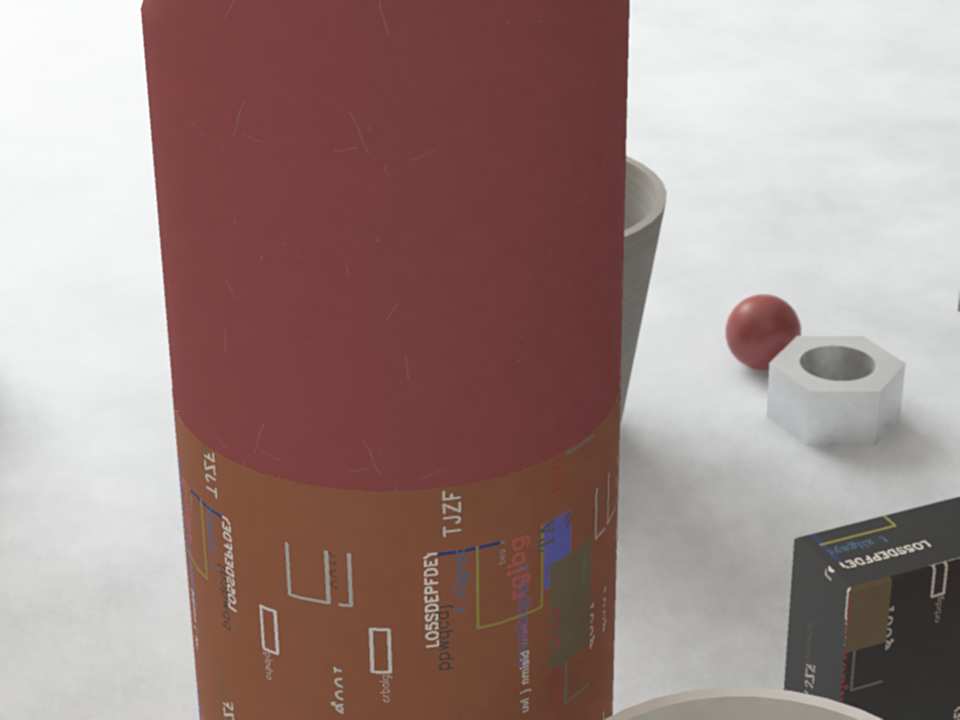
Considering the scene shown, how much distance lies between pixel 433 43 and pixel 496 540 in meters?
0.097

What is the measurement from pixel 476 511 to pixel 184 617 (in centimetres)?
25.0

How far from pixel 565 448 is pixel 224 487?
0.064 meters

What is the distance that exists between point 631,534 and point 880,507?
3.12 inches

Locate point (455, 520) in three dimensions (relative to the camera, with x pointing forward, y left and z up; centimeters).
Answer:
(40.0, 0.4, -2.9)

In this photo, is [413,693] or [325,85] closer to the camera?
[325,85]

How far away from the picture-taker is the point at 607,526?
1.417ft

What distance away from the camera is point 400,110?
361mm

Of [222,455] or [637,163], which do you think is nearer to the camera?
[222,455]

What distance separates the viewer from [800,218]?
0.872 m

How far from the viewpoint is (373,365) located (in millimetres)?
383

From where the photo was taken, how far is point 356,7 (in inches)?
14.12

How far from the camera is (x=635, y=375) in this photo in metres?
0.758

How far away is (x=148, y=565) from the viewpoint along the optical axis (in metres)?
0.656

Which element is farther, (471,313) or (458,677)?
(458,677)

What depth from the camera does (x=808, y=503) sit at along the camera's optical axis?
0.683 m

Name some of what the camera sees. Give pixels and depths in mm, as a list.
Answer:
- nut [835, 390]: 705 mm

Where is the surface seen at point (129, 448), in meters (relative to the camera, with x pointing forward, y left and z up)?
(0.717, 0.114, -0.029)
